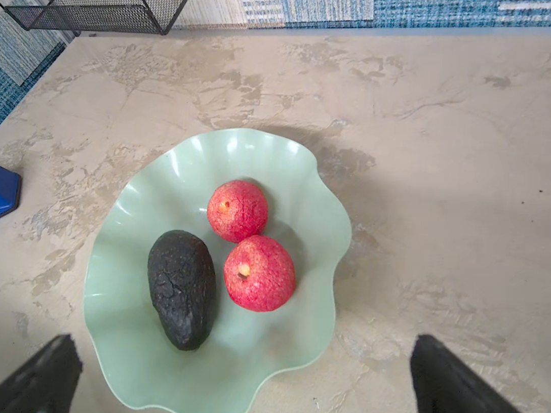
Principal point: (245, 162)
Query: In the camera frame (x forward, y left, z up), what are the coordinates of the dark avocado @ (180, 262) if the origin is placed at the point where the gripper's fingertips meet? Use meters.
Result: (0.189, 0.052, -0.026)
